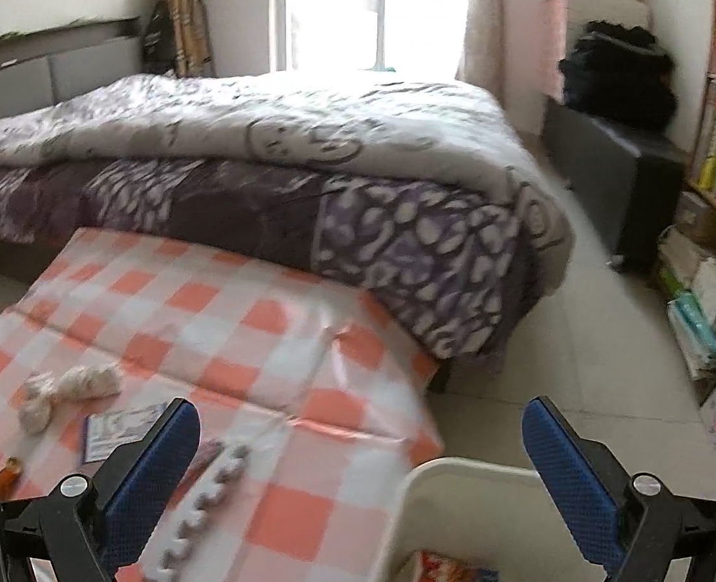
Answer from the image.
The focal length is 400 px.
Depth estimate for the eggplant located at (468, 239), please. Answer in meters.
I can't see the eggplant here.
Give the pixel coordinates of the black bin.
I can't answer that: there isn't a black bin in the photo.
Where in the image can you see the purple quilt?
(261, 206)
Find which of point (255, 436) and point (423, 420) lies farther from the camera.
Point (423, 420).
